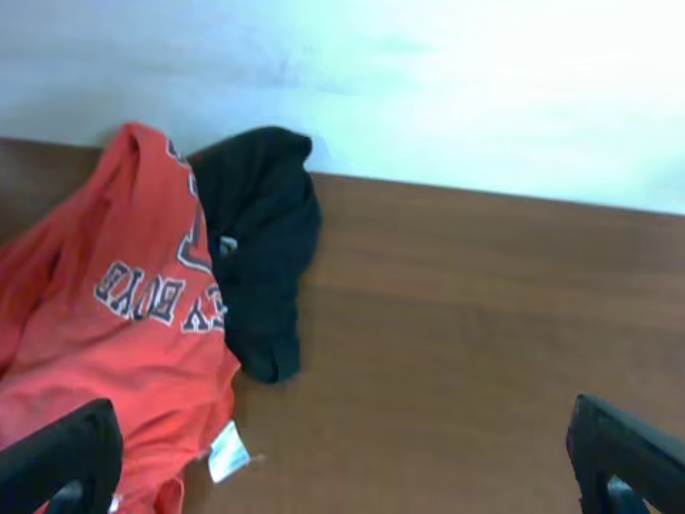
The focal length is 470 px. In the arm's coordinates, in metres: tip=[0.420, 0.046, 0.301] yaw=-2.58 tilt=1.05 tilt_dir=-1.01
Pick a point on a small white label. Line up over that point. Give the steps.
Small white label: at (227, 459)
Going straight down, the gripper lands: below the image
Gap right in the image ≈ -0.093 m
Gap up in the image ≈ 0.048 m
Image right, in the arm's axes = (cos(yaw), sin(yaw)) = (cos(-2.58), sin(-2.58)) = (-0.846, -0.533)
Image up, in the arm's axes = (-sin(yaw), cos(yaw)) = (0.533, -0.846)
Move = gap right · image right + gap up · image up = -0.093 · (-0.846, -0.533) + 0.048 · (0.533, -0.846) = (0.104, 0.009) m
Goal = tip + move = (0.420, 0.046) + (0.104, 0.009) = (0.524, 0.055) m
Distance to move = √(0.104² + 0.009²) = 0.104 m
Lined up already (within 0.02 m)? 0.104 ≥ 0.02, so no
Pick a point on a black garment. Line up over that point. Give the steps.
Black garment: at (263, 213)
Going straight down, the gripper lands: below the image
Gap right in the image ≈ -0.081 m
Gap up in the image ≈ 0.266 m
Image right, in the arm's axes = (cos(yaw), sin(yaw)) = (cos(-2.58), sin(-2.58)) = (-0.846, -0.533)
Image up, in the arm's axes = (-sin(yaw), cos(yaw)) = (0.533, -0.846)
Move = gap right · image right + gap up · image up = -0.081 · (-0.846, -0.533) + 0.266 · (0.533, -0.846) = (0.210, -0.182) m
Goal = tip + move = (0.420, 0.046) + (0.210, -0.182) = (0.630, -0.136) m
Distance to move = √(0.210² + (-0.182)²) = 0.278 m
Lined up already (within 0.02 m)? 0.278 ≥ 0.02, so no
